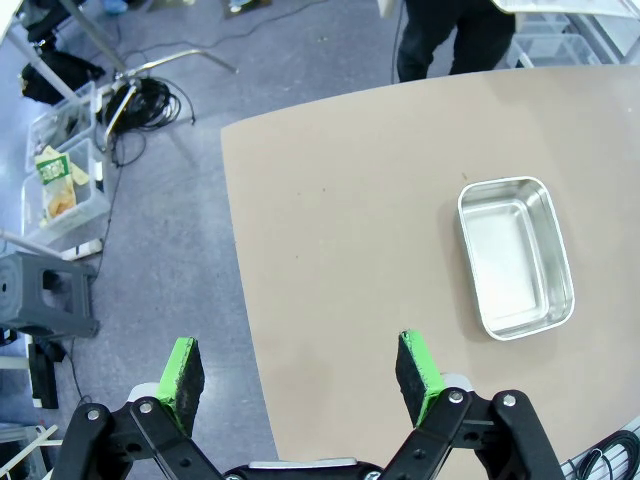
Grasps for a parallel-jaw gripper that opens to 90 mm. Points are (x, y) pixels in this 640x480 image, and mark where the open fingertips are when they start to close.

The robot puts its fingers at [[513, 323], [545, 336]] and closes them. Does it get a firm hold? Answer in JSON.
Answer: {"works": false, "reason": "slips"}

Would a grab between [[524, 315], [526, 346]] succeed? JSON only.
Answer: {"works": true}

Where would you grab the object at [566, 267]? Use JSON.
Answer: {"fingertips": [[528, 241], [561, 226]]}

